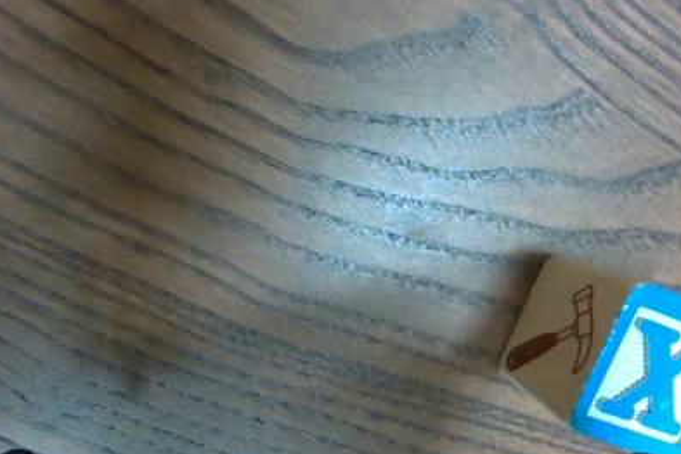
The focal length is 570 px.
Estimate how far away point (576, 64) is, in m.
0.12
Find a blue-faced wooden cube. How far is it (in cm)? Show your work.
Position in the image: (624, 352)
Edge pixels: (594, 435), (656, 284)
Apparent span = √((656 - 594)² + (435 - 284)²) = 163 px
Real span ≈ 3.1 cm
Depth = focal length × real span / apparent span = 570 × 3.1 / 163 = 10.8 cm
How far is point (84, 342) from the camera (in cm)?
12.1
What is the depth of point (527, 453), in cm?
14.1
